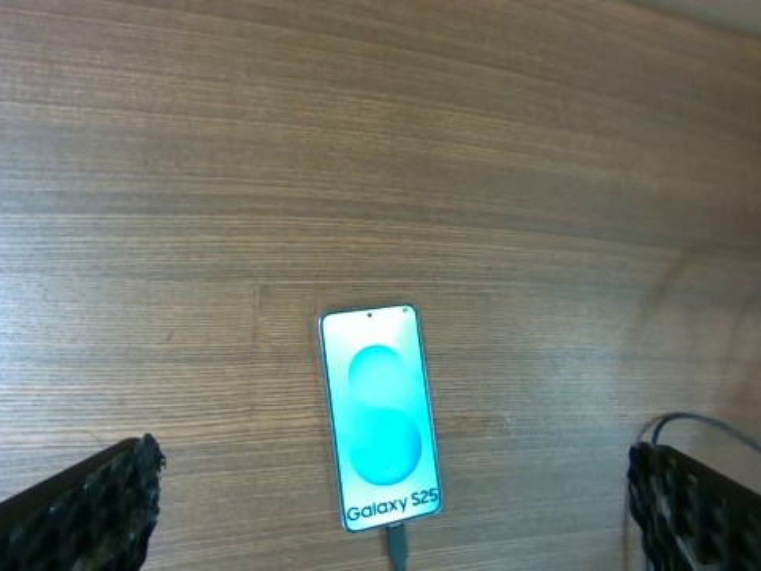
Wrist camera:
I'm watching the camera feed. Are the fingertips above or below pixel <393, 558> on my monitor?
above
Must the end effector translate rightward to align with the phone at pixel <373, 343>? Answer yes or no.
no
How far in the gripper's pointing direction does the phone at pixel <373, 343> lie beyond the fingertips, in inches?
9 in
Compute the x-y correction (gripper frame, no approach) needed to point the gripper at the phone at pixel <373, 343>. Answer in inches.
left: 1 in, then down: 5 in
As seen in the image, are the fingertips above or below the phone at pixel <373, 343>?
below
